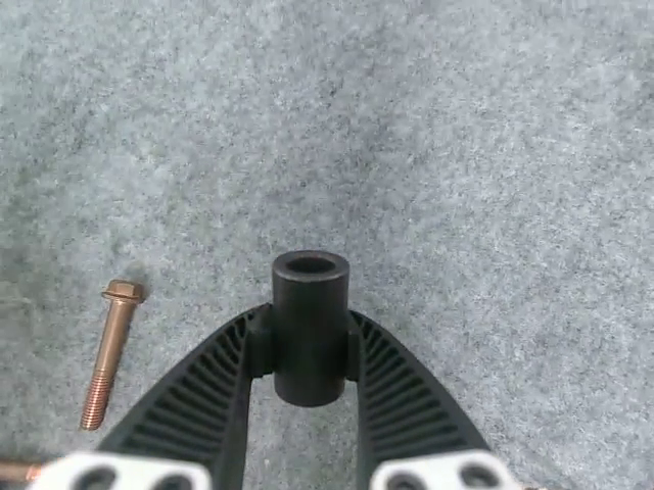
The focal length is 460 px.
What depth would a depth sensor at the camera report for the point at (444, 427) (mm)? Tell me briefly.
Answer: Around 80 mm.
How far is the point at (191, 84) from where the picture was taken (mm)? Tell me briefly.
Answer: Somewhere near 271 mm.
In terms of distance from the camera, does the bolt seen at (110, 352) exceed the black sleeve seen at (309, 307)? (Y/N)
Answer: Y
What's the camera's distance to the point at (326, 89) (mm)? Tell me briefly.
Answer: Looks like 260 mm.
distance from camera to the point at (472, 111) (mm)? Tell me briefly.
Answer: The camera is 248 mm from the point at (472, 111).
